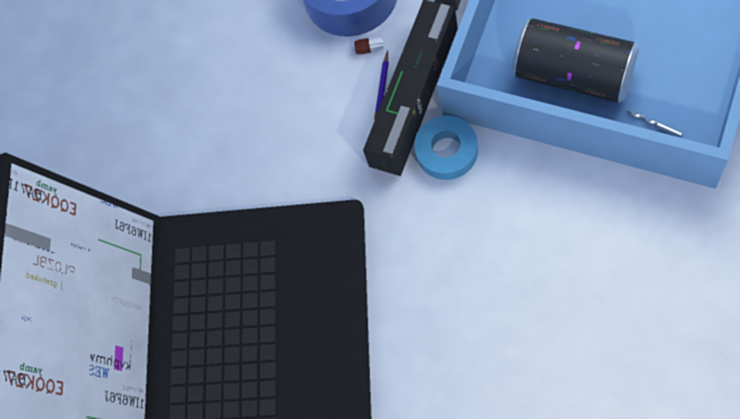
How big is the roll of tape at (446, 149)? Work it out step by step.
True size ≈ 7.1 cm
Edge pixels: (446, 116), (446, 179)
Apparent size = 179 − 116 = 63 px
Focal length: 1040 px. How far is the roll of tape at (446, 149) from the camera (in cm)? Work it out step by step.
Depth = focal length × true size / apparent size = 1040 × 7.1 / 63 = 117.2 cm
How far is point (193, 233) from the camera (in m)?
1.136
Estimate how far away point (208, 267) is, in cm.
111.9
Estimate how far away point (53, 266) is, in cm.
100.1
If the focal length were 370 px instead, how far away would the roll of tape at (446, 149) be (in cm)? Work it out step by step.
Depth = focal length × true size / apparent size = 370 × 7.1 / 63 = 41.7 cm
